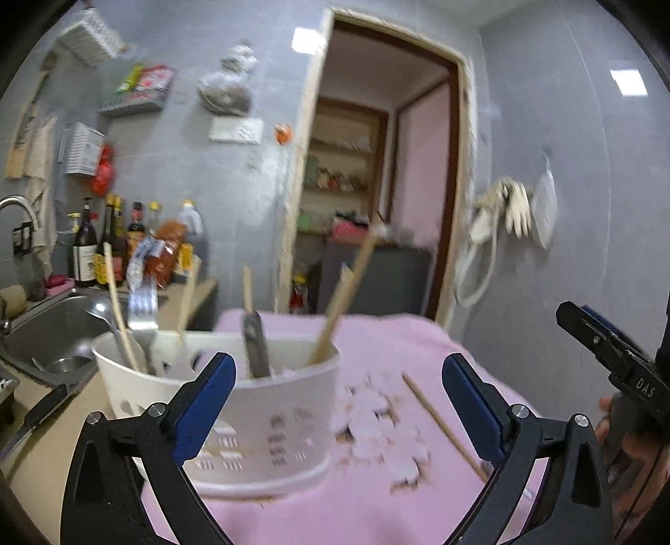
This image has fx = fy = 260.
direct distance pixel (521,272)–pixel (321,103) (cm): 198.5
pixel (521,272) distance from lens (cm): 80.3
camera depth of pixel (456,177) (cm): 100.3
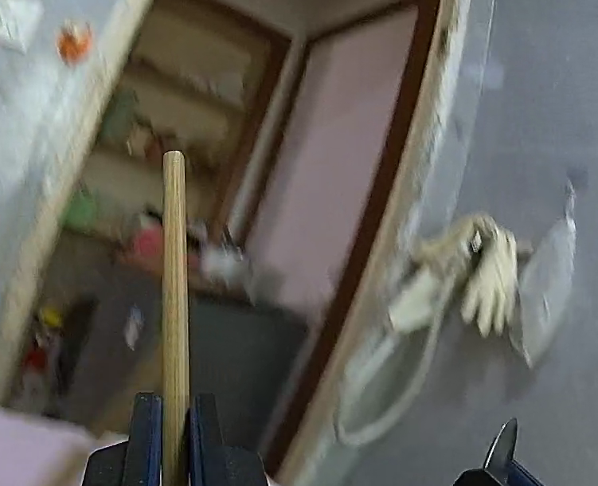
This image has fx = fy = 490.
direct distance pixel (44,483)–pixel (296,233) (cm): 147.2
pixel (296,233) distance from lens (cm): 178.8
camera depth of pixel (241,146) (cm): 219.8
